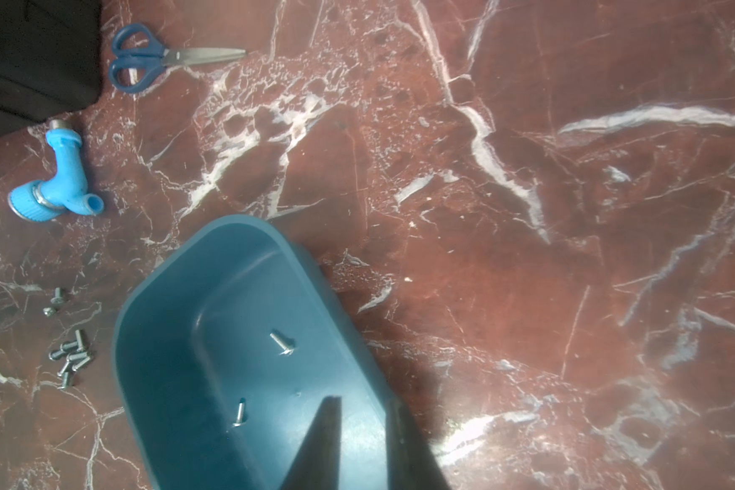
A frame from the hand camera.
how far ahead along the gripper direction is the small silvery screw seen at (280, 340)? 12.0 cm.
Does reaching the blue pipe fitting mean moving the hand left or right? Left.
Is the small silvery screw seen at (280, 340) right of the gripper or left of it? Left.
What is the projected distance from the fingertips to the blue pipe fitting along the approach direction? 22.1 cm.
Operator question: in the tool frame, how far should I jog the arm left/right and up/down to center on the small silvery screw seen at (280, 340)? 7.1 cm to the left and 8.5 cm down.
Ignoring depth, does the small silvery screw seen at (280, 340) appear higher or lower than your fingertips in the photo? Higher.
